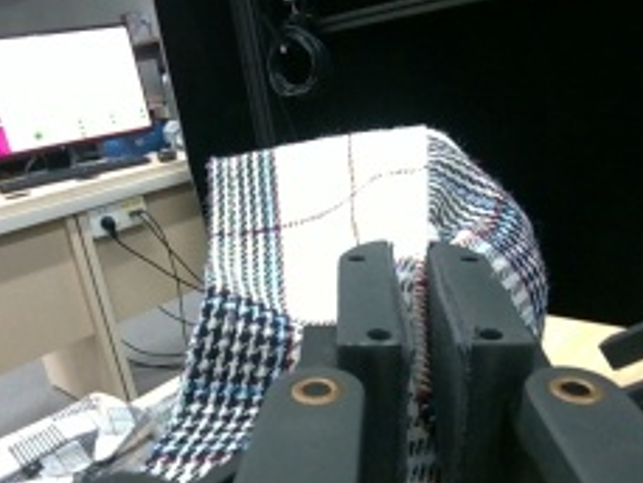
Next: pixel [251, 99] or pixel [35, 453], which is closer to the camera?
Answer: Pixel [35, 453]
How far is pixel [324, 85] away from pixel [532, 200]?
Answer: Roughly 0.59 m
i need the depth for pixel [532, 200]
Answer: Roughly 1.28 m
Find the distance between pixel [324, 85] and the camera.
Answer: Roughly 1.52 m
